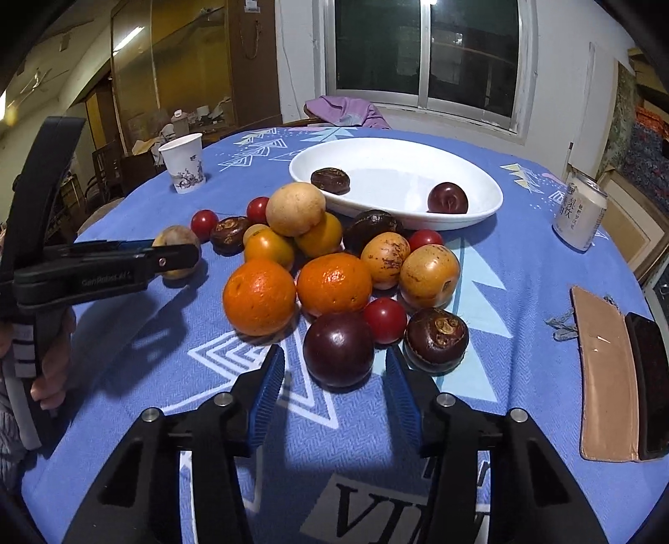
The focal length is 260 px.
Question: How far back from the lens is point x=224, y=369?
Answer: Approximately 14.3 cm.

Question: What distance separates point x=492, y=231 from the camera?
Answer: It's roughly 24.3 cm from the lens.

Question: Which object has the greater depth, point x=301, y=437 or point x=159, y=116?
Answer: It would be point x=159, y=116.

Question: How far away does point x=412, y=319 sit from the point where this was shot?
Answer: Point x=412, y=319 sits about 14.5 cm away.

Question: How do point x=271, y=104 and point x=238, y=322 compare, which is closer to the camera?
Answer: That's point x=238, y=322.

